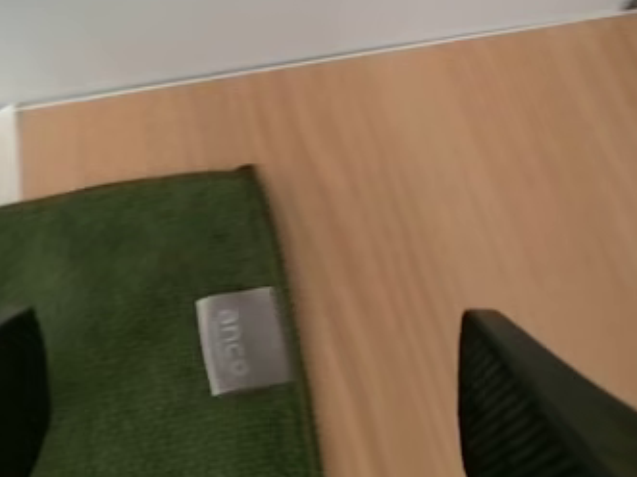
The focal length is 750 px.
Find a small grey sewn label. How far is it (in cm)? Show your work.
Position in the image: (243, 343)
Edges: (234, 293), (251, 388)
Apparent span = √((251 - 234)² + (388 - 293)²) = 97 px
Real span ≈ 3.1 cm
Distance from the camera = focal length × real span / apparent span = 750 × 3.1 / 97 = 24.0 cm
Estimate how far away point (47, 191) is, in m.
0.26
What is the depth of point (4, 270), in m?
0.25
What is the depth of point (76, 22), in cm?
23.5
